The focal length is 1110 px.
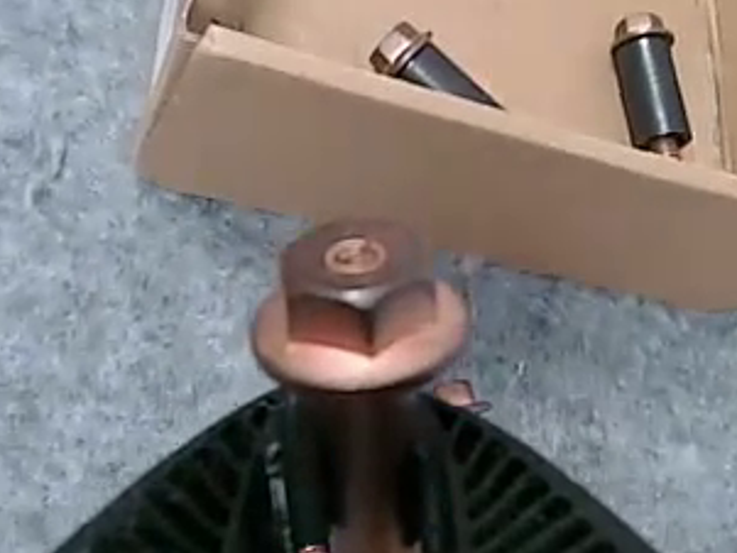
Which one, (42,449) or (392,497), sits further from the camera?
(42,449)

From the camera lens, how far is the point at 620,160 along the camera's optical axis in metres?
0.26

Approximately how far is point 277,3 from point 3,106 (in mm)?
90

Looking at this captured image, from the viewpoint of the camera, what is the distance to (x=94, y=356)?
0.27 metres

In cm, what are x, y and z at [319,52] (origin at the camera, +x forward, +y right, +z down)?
(33.0, -1.5, -6.7)

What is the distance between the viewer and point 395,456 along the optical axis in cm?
12.0

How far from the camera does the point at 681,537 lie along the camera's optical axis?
29.9 centimetres

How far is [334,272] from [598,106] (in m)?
0.27

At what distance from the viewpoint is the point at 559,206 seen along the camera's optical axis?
27.7 centimetres

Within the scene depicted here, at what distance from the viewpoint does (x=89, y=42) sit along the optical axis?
30.1 cm

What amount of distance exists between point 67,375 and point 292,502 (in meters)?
0.16

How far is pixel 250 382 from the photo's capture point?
0.911 feet

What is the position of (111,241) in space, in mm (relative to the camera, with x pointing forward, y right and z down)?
(282, -65, -9)

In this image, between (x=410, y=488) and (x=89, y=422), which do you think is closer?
(x=410, y=488)

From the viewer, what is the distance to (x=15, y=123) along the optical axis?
0.938ft

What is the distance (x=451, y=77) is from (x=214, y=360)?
0.345 ft

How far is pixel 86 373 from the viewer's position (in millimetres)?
268

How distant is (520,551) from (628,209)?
187 millimetres

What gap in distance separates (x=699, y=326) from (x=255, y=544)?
244mm

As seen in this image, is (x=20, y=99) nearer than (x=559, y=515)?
No

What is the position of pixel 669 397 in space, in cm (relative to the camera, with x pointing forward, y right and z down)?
(31.7, 8.6, 3.5)
